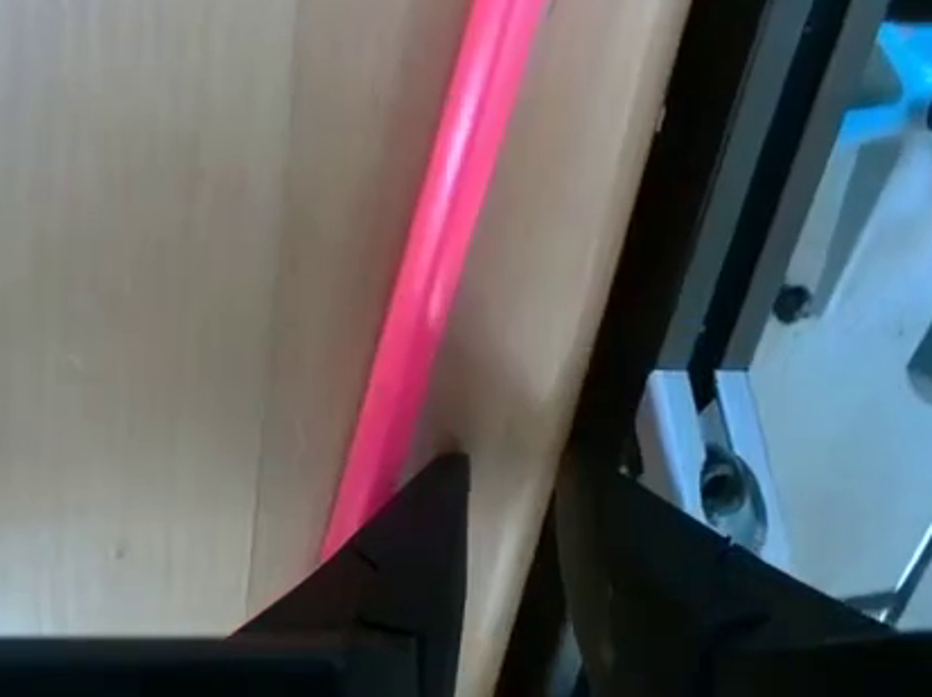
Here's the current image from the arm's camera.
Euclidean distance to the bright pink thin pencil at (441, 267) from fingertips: 0.04 meters.
